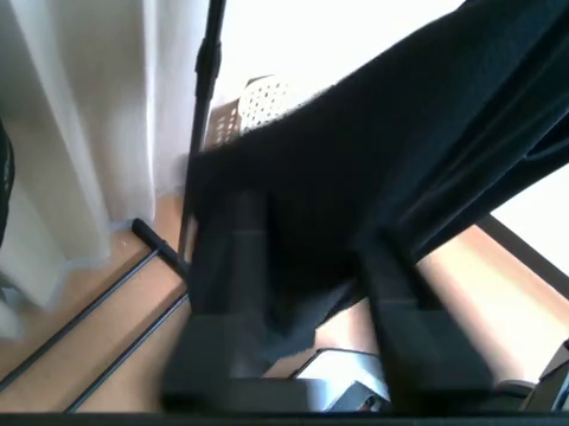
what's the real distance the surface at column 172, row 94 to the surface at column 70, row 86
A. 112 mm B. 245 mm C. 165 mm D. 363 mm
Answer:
B.
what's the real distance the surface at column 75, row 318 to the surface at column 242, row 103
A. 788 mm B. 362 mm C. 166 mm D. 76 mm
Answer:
A.
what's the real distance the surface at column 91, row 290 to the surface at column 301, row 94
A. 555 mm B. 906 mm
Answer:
B.
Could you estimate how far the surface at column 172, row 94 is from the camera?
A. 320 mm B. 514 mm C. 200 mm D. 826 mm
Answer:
D.
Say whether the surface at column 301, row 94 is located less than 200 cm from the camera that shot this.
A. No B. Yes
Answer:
B.
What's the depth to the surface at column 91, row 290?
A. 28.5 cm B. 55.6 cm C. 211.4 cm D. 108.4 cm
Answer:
D.
